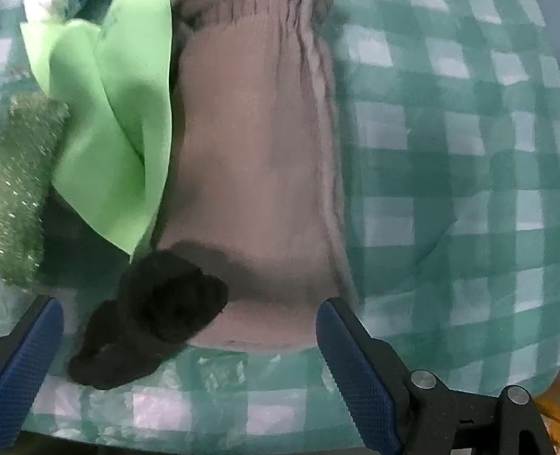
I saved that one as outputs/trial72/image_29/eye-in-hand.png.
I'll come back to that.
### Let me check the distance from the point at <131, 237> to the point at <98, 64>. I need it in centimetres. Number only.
9.1

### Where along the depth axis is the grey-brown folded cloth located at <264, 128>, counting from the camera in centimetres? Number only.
15.8

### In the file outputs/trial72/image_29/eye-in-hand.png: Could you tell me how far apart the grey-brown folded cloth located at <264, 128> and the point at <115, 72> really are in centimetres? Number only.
7.7

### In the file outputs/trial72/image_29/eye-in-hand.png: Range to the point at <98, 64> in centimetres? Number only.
15.4

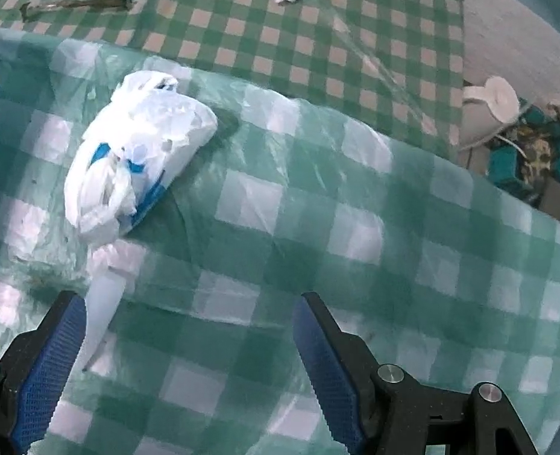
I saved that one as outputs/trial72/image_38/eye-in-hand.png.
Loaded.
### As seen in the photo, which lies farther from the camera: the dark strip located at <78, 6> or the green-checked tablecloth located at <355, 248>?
dark strip

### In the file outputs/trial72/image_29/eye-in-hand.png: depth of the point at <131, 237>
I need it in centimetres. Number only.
17.8

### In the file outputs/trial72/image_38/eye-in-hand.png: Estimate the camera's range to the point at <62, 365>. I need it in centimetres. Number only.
8.5

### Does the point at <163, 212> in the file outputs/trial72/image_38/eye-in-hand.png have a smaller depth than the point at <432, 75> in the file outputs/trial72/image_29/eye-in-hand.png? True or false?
True

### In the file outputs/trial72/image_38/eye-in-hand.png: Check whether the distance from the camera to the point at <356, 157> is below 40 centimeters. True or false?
True

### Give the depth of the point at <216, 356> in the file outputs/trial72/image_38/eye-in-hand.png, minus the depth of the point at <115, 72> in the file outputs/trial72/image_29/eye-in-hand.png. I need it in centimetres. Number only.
5.5

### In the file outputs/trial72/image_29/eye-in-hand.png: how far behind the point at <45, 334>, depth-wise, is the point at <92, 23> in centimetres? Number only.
11.3

